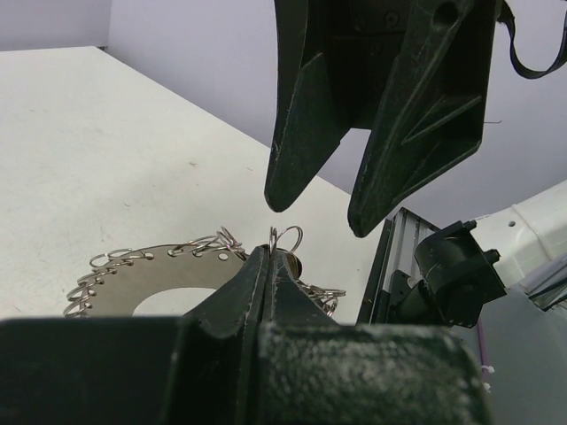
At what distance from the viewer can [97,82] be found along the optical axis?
2.034ft

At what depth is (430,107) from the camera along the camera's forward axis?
0.476ft

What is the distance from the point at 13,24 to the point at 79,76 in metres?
0.12

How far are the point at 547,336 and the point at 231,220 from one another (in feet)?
1.80

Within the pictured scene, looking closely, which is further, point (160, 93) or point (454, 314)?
point (160, 93)

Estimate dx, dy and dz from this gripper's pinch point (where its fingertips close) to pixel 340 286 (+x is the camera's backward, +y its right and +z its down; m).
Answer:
(-0.316, 0.084, 0.076)

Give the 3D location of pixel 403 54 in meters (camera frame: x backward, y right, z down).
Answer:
(-0.125, 0.044, -0.058)

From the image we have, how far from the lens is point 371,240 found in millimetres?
579

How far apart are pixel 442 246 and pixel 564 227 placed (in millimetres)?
108

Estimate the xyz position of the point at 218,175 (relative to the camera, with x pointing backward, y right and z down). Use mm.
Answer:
(-546, -99, -64)

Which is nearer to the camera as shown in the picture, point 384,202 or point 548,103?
point 384,202

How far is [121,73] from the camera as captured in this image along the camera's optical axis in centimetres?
68.1

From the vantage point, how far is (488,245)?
34.7cm

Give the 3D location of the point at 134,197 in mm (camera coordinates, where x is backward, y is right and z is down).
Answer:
(-439, -186, -25)

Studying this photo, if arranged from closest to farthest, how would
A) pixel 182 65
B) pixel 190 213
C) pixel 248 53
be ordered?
pixel 190 213, pixel 248 53, pixel 182 65

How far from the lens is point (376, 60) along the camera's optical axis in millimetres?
166

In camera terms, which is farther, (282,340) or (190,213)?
(190,213)

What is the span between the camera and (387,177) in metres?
0.13

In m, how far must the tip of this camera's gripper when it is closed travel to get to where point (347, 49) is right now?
0.11

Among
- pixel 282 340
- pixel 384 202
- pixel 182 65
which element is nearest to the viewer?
pixel 282 340

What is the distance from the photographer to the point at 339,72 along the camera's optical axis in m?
0.17

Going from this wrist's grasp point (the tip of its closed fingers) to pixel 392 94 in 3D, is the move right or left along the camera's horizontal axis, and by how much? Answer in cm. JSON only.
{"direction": "right", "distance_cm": 4.5}

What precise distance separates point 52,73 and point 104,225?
371 mm

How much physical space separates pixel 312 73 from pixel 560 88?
0.56m

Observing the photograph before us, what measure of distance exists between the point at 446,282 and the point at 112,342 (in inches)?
14.75

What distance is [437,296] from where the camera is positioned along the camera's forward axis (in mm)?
369

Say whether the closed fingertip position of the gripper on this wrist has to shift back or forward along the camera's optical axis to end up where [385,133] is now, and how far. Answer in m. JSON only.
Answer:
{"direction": "back", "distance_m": 0.022}
